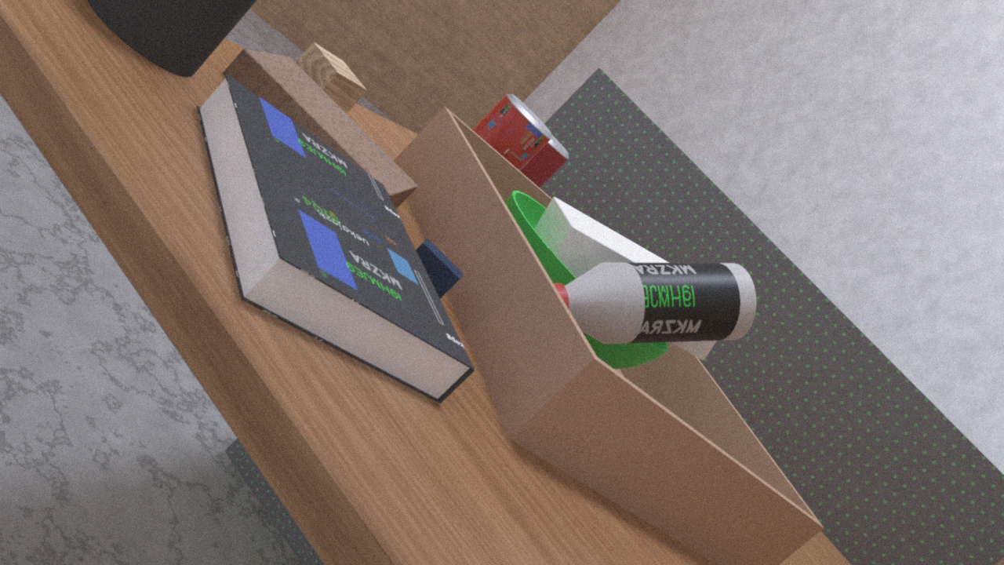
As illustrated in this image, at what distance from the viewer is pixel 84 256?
64.14 inches

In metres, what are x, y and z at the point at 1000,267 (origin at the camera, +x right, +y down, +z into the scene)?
(1.525, -0.044, 2.831)

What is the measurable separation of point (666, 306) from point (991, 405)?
239.4 cm

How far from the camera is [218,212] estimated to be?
19.78 inches

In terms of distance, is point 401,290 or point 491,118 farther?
point 491,118

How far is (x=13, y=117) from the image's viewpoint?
1.804 m

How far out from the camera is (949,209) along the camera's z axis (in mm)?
3024

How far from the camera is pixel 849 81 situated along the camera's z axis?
3.523 meters

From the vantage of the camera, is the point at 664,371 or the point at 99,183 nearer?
the point at 99,183

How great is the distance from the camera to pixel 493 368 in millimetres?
627

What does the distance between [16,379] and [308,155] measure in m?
0.897

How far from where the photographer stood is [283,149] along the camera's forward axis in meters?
0.566

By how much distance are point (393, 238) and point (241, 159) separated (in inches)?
4.62

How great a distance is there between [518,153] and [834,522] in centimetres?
63.3

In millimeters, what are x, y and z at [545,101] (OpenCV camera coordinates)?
(222, -920, 4710)

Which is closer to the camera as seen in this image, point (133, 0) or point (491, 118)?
point (133, 0)

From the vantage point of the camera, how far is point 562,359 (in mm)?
584
